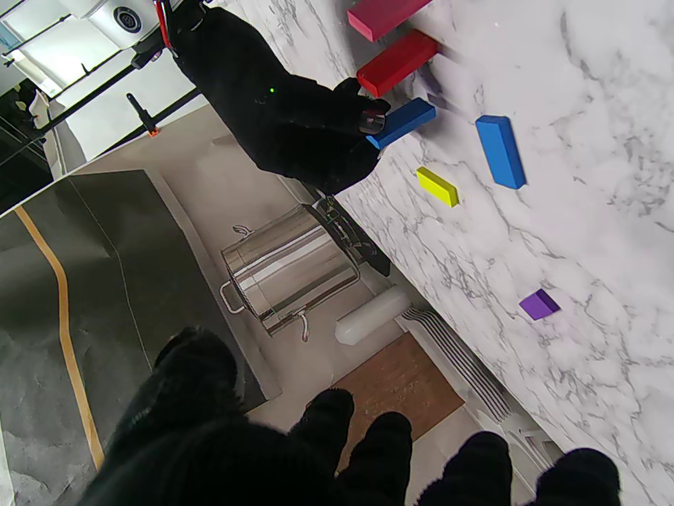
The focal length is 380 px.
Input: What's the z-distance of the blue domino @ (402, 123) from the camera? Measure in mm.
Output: 251 mm
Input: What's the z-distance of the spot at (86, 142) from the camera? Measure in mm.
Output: 2853 mm
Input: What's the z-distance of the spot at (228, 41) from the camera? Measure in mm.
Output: 240 mm
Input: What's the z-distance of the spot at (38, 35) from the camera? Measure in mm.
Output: 4280 mm
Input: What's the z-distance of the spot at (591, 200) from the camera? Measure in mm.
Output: 185 mm
